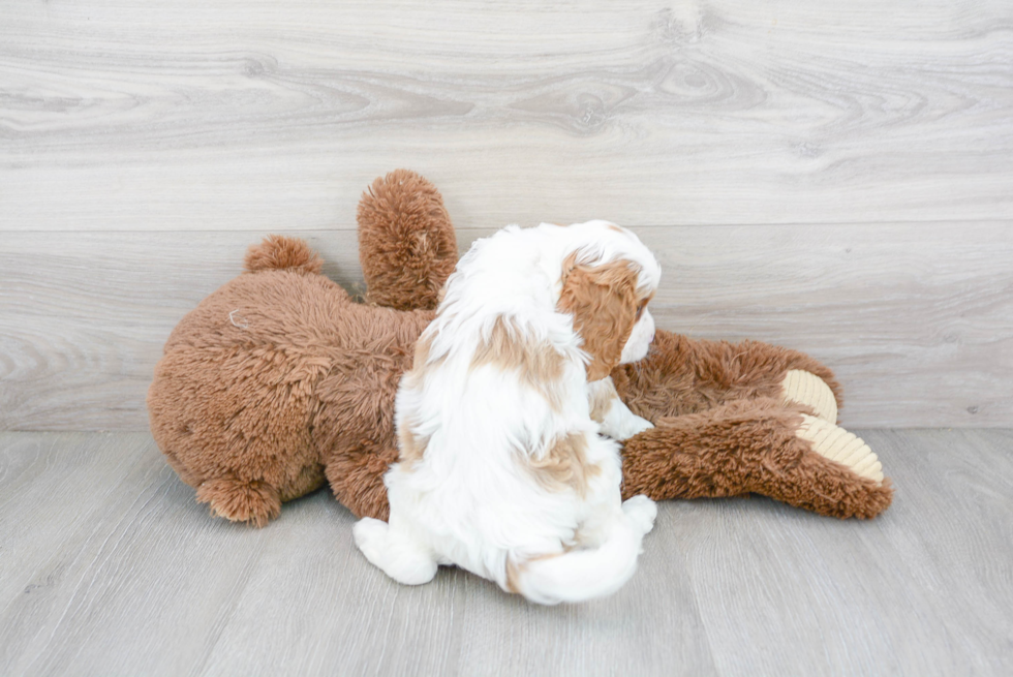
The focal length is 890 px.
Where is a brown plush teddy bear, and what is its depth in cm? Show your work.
Location: (349, 361)
Endpoints: (169, 350), (871, 454)
Apparent size = sqrt((871 - 169)^2 + (454 - 350)^2) = 710 px
Real size ≈ 54.0 cm
Distance = focal length * real size / apparent size = 890 * 54.0 / 710 = 67.7 cm
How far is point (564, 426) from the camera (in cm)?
59.2
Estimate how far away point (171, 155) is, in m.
0.724
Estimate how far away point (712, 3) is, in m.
0.680
